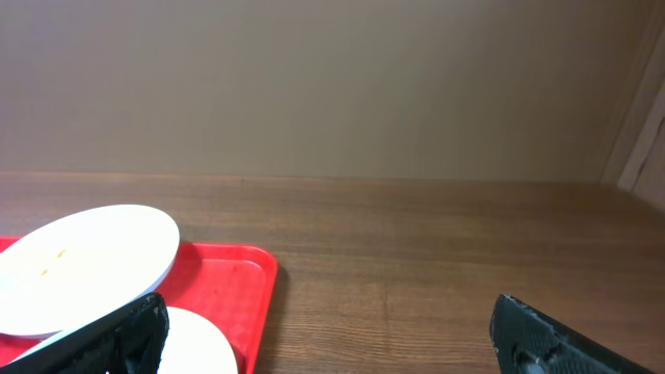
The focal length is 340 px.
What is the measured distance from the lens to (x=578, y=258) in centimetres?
40.3

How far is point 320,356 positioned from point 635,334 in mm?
289

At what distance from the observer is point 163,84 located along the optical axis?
1.771 feet

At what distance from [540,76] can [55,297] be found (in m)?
0.687

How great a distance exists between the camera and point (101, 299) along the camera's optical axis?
32.4cm

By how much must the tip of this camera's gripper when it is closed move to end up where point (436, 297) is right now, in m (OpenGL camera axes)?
(0.110, -0.080, -0.249)

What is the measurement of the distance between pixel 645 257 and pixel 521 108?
0.864ft

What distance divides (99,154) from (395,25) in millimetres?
551

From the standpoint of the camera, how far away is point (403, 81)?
530 millimetres

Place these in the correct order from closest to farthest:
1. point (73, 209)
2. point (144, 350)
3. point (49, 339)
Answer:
1. point (144, 350)
2. point (49, 339)
3. point (73, 209)

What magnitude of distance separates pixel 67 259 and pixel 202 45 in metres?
0.341

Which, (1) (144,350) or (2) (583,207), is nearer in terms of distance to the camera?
(1) (144,350)

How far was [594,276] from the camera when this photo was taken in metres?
0.374

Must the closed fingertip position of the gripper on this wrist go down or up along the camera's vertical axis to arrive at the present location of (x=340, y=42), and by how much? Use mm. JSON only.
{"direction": "up", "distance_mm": 250}

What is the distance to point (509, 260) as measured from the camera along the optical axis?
0.397m

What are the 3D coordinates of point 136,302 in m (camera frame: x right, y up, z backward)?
(-0.047, -0.029, -0.082)

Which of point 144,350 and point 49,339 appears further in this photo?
point 49,339

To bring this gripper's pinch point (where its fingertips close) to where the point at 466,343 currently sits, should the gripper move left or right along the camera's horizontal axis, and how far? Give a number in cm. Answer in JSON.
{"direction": "right", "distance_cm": 12.1}

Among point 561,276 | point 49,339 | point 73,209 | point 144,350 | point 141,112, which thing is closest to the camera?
point 144,350

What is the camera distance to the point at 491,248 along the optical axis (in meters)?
0.417

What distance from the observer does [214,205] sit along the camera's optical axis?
1.637 feet

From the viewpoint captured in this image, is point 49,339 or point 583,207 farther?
point 583,207

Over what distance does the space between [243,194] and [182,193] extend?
9.7 centimetres

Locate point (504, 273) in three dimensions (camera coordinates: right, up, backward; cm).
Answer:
(19.7, -9.9, -37.7)

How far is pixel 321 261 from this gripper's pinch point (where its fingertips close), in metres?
0.302

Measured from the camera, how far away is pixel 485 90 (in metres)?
0.533

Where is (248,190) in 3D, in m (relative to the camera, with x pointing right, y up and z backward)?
(-0.129, -0.008, -0.541)
